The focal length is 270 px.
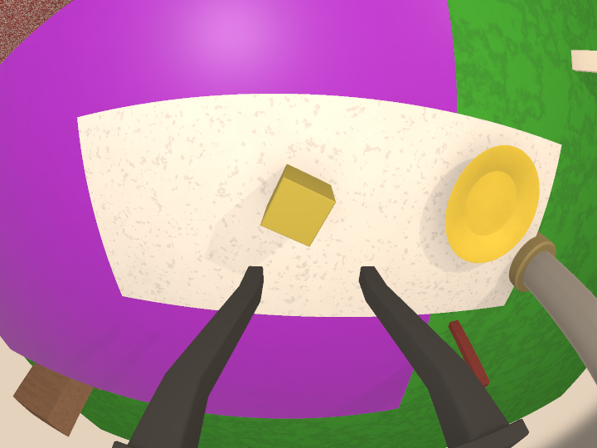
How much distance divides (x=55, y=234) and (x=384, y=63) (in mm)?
496

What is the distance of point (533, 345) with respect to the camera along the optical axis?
1509 mm

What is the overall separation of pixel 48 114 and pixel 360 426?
110.63 inches

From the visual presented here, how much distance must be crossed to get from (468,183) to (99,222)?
44.5cm

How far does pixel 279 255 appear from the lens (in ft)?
0.972

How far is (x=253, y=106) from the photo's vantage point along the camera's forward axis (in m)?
0.227

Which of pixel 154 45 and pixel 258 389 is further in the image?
pixel 258 389

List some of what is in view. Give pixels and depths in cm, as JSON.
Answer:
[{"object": "plate", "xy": [492, 204], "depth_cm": 25.7}, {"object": "block", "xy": [298, 206], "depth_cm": 21.9}]

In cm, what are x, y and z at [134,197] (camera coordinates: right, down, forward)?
(-18.9, -3.0, 26.9)

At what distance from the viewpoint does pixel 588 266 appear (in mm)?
1149

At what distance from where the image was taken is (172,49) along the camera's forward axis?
0.656 ft

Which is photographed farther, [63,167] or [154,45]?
[63,167]

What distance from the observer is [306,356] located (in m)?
0.378

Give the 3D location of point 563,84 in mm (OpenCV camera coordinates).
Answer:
(1258, -663, 691)

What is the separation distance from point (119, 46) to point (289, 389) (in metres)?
0.571

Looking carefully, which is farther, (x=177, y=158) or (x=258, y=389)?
(x=258, y=389)

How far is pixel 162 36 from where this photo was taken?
0.633ft

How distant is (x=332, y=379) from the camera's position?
0.410 meters
